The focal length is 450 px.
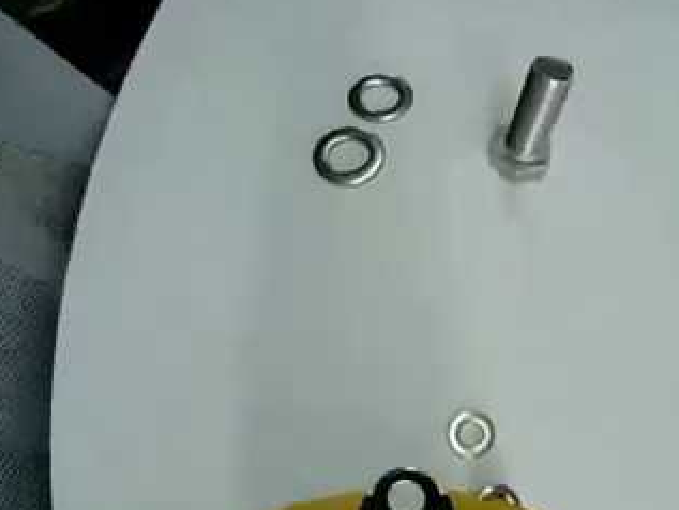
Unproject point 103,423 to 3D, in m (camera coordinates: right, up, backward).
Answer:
(-0.117, -0.078, -0.188)

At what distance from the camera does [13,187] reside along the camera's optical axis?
0.22 metres

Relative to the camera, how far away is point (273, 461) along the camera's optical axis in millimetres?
174

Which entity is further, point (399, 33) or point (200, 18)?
point (200, 18)

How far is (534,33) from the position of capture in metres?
0.26

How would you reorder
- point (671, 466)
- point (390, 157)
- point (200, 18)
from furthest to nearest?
point (200, 18) > point (390, 157) > point (671, 466)

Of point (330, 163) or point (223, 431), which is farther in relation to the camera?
point (330, 163)

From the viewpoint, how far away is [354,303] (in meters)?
0.20

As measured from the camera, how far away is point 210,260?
0.704ft

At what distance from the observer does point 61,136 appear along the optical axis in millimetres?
248

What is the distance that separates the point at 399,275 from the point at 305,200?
6.0cm

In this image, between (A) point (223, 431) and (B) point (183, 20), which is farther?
(B) point (183, 20)

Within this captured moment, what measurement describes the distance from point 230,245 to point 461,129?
0.13 meters

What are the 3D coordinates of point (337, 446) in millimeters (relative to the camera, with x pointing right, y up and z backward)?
(-2, -78, -173)

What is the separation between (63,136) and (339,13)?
201 millimetres

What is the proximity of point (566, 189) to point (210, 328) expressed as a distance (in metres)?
0.19

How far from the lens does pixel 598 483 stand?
0.15 metres

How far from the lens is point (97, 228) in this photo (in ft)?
0.76

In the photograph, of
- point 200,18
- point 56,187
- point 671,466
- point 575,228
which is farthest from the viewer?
point 200,18

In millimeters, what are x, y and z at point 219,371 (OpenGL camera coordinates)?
(-54, -51, -192)

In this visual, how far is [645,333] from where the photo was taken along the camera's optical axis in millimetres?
175

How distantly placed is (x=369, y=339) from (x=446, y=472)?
0.07 m

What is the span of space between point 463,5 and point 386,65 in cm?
8.7
